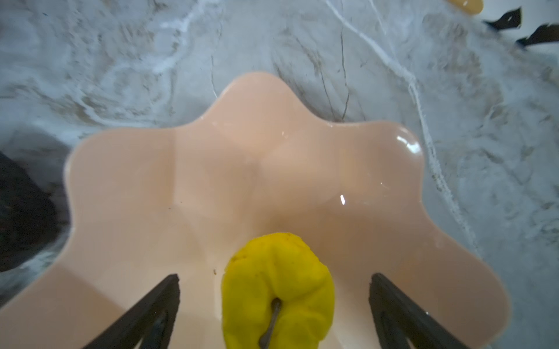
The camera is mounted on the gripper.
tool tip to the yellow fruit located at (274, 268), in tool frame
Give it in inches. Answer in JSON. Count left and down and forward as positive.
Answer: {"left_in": 0.0, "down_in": -0.2, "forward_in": 0.2}
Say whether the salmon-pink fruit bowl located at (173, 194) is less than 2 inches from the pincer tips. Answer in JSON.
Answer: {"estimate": false}
